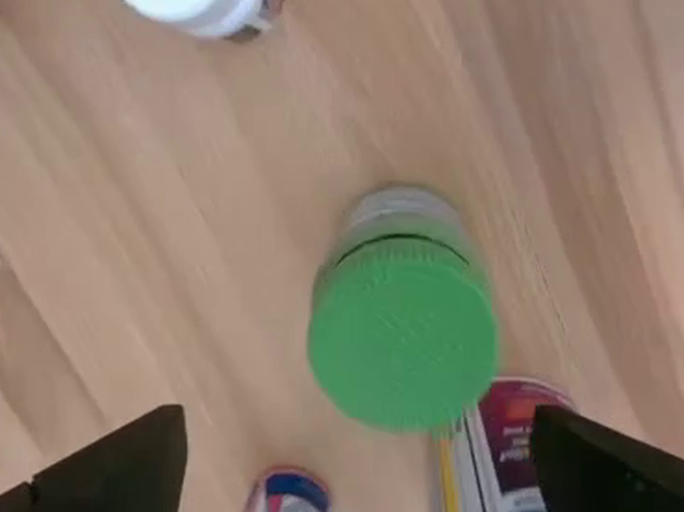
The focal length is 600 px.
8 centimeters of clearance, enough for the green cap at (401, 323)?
Yes
